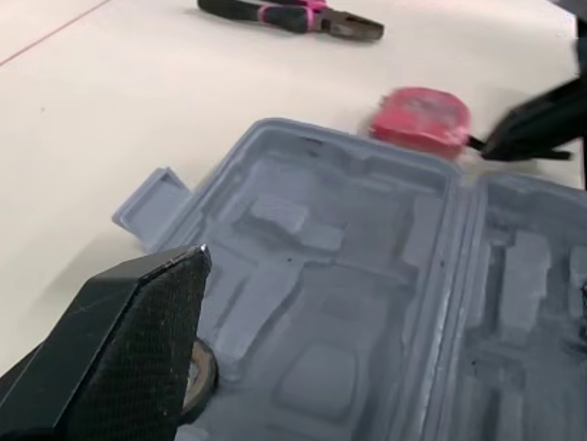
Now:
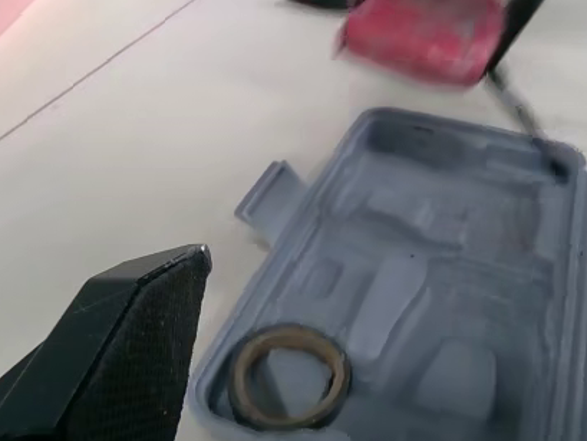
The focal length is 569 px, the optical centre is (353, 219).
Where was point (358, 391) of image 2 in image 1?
[223, 389]
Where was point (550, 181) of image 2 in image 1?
[425, 193]
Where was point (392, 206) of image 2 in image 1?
[275, 213]
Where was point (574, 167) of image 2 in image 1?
[449, 180]
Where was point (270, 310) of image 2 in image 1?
hidden
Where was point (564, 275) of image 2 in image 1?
[427, 280]
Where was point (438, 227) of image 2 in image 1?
[316, 234]
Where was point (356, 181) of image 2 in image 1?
[243, 189]
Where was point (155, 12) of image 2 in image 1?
[61, 13]
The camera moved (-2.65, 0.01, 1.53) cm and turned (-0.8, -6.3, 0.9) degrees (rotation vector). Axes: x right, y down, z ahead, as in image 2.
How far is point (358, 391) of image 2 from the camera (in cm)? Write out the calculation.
Match in image 1: (223, 389)
Lens distortion: small
Without the rotation = (223, 389) rotated by (0.8, 6.3, -0.9) degrees = (290, 379)
Shift in x = 290 − 358 = -68 px
Pixels from centre = 290 − 353 = -63 px
Depth = (focal length × move right − pixels from centre × move ahead) ÷ shift = (569 × (-2.65) − (-63) × 1.53) ÷ (-68) = (-1507.85 − (-96.39)) ÷ (-68) = -1411.46 ÷ (-68) = 20.8 cm
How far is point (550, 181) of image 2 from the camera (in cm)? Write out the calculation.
Match in image 1: (425, 193)
Lens distortion: small
Without the rotation = (425, 193) rotated by (0.8, 6.3, -0.9) degrees = (489, 183)
Shift in x = 489 − 550 = -61 px
Pixels from centre = 489 − 353 = 136 px
Depth = (focal length × move right − pixels from centre × move ahead) ÷ shift = (569 × (-2.65) − 136 × 1.53) ÷ (-61) = (-1507.85 − 208.08) ÷ (-61) = -1715.93 ÷ (-61) = 28.1 cm
